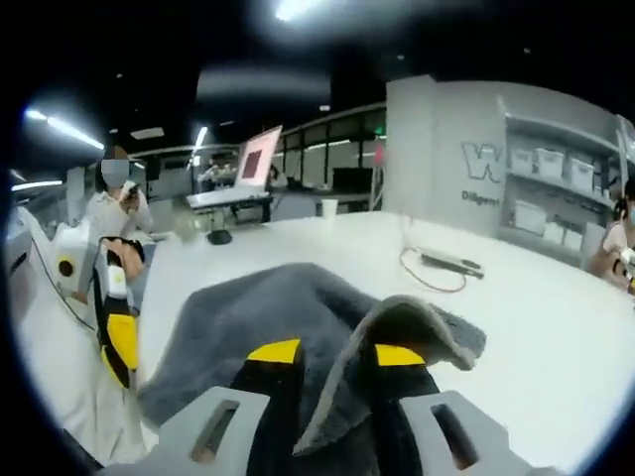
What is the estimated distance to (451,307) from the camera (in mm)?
267

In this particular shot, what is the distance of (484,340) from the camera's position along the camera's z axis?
0.186 m

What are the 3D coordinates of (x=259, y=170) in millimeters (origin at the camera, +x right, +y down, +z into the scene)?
(-240, -266, 670)

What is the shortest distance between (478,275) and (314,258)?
1.227 feet

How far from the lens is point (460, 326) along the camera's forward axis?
22.0 cm

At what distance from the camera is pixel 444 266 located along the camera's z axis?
416 mm

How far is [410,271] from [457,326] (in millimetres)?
186

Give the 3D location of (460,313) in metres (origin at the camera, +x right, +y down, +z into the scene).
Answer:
(0.190, 0.097, 0.248)

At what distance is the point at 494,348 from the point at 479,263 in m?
0.316

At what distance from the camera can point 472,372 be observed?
0.484 ft

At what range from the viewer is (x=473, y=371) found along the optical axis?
14.9cm

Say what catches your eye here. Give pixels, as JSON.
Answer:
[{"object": "black cable", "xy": [437, 263]}, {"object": "table", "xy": [516, 327]}, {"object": "open laptop", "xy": [243, 169]}, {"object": "cup", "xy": [329, 206]}, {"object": "towel", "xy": [268, 297]}]

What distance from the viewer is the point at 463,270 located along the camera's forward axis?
38.3 centimetres

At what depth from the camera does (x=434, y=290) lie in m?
0.323
